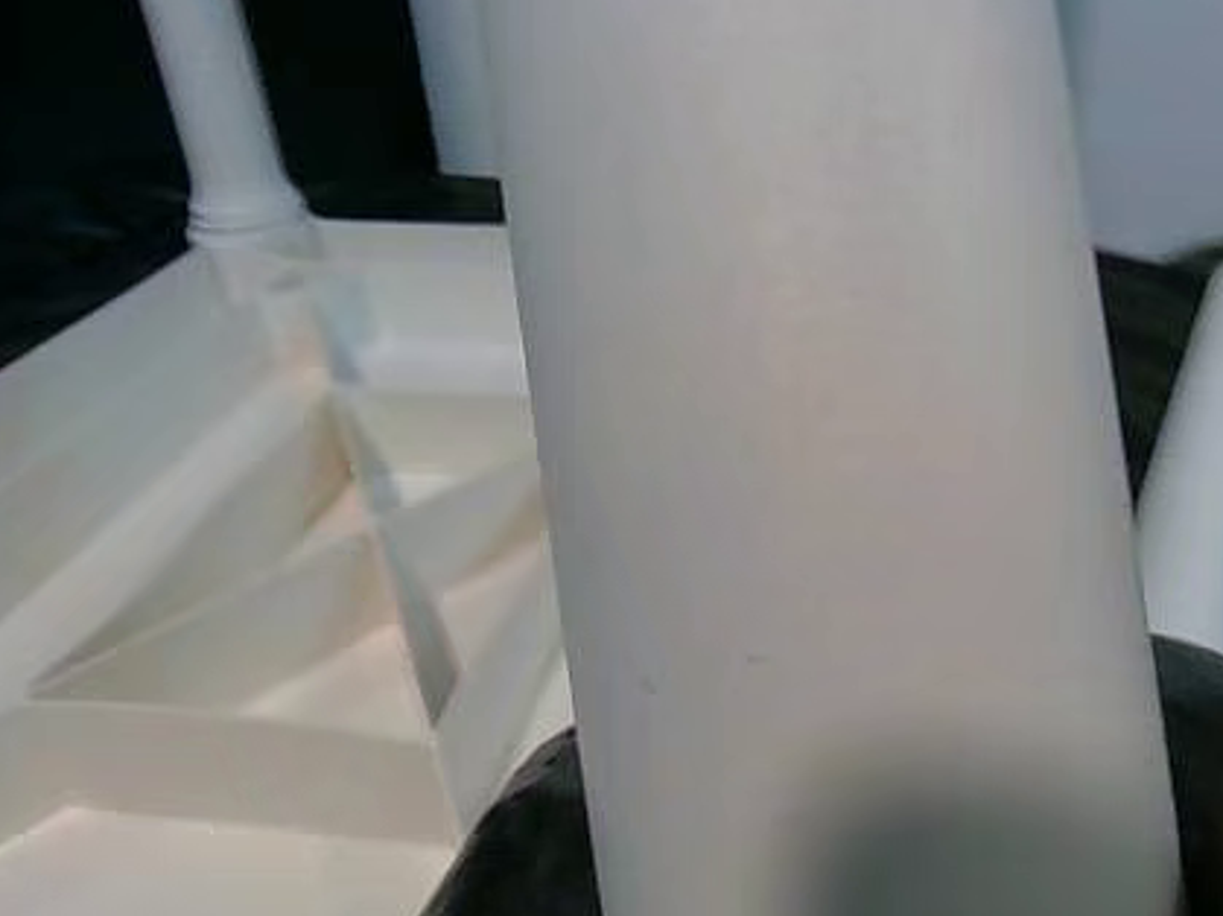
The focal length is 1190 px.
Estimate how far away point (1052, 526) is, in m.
0.065
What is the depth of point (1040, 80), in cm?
6.7
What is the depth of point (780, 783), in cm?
6.3
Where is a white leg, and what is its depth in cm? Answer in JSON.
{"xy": [818, 345], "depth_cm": 6.2}
